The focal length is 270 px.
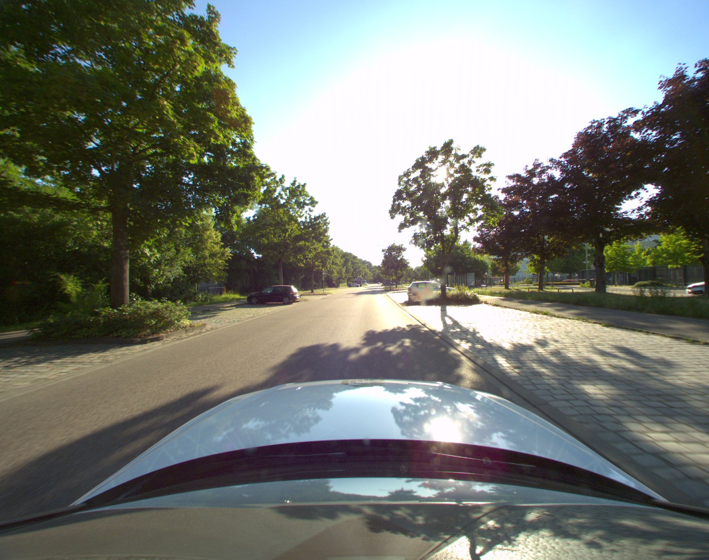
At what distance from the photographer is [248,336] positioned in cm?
824

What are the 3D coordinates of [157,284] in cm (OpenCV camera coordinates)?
(-1348, 41, 1772)

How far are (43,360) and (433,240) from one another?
56.0 feet

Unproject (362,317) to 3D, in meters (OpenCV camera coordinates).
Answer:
(0.14, 1.72, 11.79)

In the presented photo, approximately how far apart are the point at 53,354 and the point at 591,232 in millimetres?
25211

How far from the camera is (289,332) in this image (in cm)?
854

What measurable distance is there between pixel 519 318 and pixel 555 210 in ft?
44.2

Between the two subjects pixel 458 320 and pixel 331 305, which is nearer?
pixel 458 320

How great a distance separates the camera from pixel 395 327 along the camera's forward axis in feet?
29.5

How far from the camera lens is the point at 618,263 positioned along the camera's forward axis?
1301 inches

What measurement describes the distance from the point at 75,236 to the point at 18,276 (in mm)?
2718

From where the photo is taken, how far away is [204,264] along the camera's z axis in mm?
23490

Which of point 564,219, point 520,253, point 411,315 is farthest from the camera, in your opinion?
point 520,253

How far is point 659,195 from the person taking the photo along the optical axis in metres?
11.8

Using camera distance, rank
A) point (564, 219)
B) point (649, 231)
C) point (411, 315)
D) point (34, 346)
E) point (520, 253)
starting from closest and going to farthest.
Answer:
point (34, 346) → point (411, 315) → point (649, 231) → point (564, 219) → point (520, 253)

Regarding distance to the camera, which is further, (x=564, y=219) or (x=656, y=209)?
(x=564, y=219)

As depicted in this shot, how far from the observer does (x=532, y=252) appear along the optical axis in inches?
1017

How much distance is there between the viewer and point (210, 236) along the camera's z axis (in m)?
24.0

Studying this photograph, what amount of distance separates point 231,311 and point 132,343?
9803 millimetres

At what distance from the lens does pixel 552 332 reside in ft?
23.8

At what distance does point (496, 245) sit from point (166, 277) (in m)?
33.0

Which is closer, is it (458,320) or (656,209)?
(458,320)

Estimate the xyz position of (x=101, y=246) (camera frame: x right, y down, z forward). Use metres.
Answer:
(-13.23, -1.63, 13.59)
